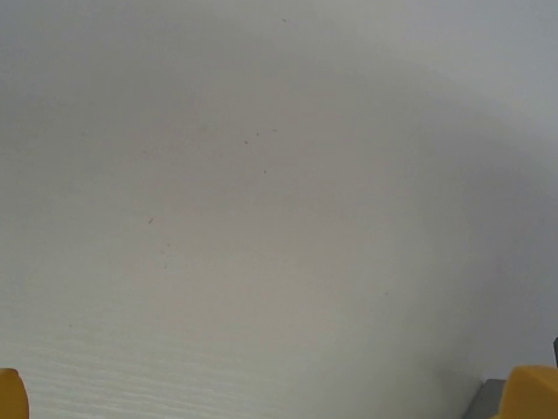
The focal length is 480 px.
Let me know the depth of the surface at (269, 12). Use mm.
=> 260 millimetres
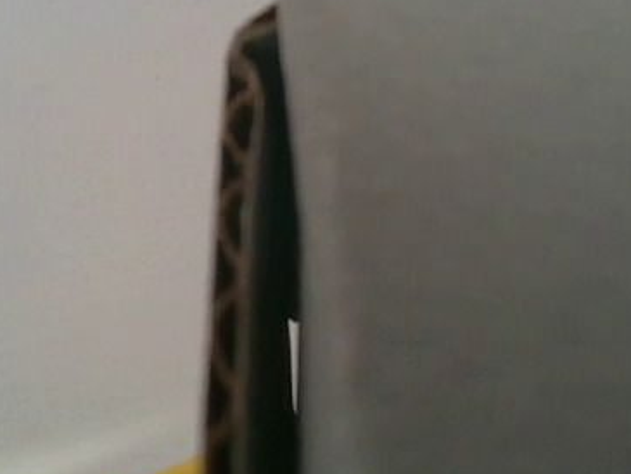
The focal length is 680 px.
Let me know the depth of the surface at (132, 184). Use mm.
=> 194 millimetres
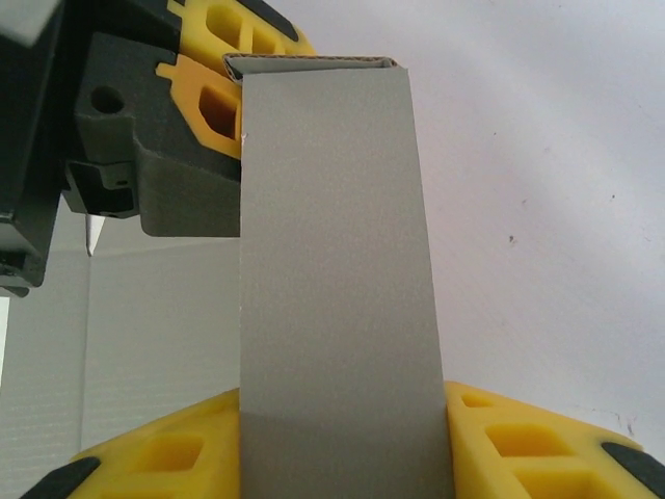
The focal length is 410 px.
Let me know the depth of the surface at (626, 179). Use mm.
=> 203 millimetres
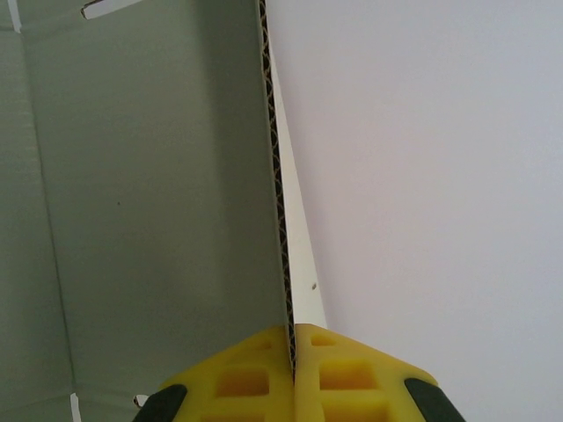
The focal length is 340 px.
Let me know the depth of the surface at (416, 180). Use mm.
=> 381 millimetres
